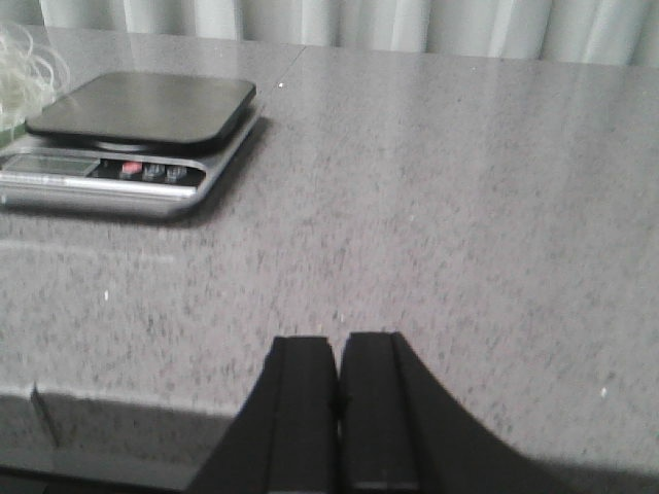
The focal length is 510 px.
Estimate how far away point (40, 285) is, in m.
0.256
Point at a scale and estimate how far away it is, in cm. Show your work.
Location: (138, 143)
Edge pixels: (23, 136), (235, 150)
Apparent size = sqrt((235 - 23)^2 + (150 - 136)^2) = 212 px
Actual size ≈ 14.8 cm
Depth = focal length * actual size / apparent size = 510 * 14.8 / 212 = 35.6 cm
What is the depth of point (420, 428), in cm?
7.5
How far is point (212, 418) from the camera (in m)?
0.195
